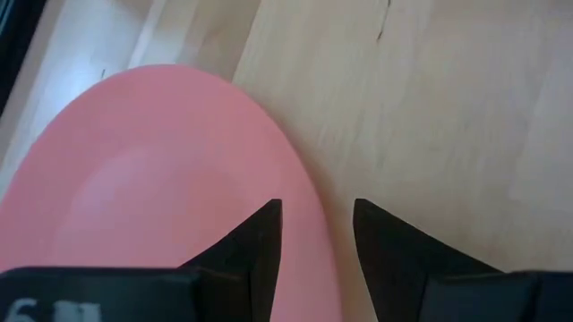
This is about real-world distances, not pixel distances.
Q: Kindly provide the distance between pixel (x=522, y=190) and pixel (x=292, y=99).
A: 10.7cm.
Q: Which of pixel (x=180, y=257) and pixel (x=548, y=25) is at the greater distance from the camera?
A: Pixel (x=180, y=257).
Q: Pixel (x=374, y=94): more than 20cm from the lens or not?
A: No.
